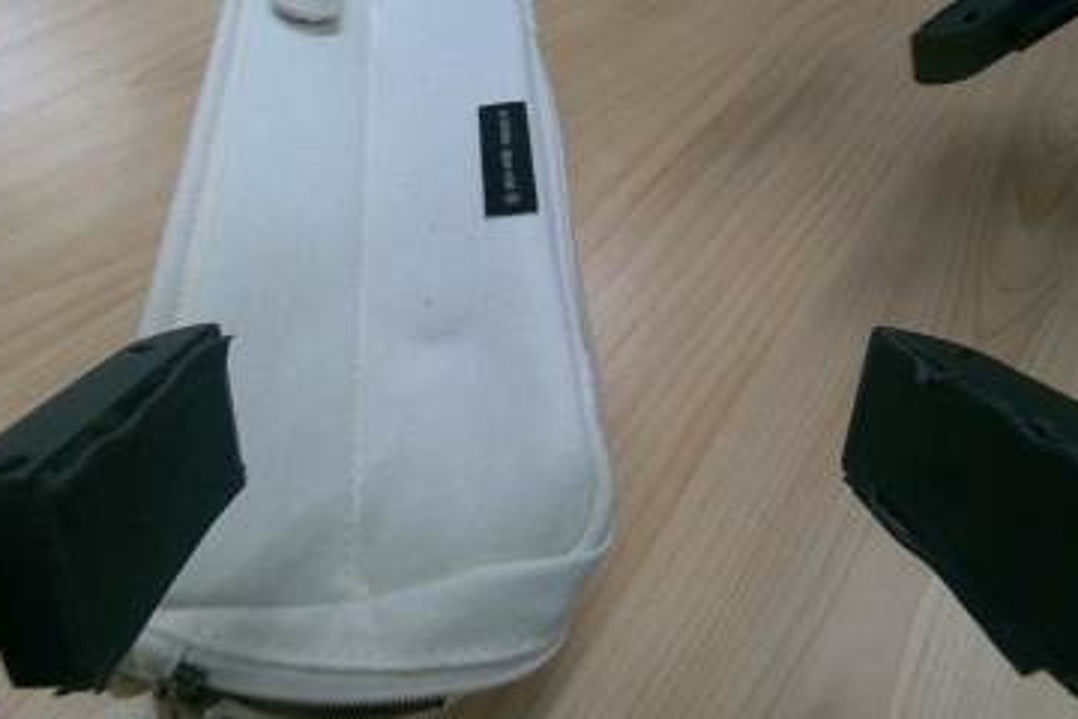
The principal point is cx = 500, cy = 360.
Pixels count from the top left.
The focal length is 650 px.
Relative to the camera, what is the 3D location of the white canvas zip pouch? Give three values in centimetres along the axes x right, y up, z backward.
Answer:
-2.2, -4.1, -11.6
Can you work out the 3D position of the small black label relative to the camera? Please use x right, y up, z backward and give the numbers in centimetres.
Answer:
0.2, 3.9, -15.5
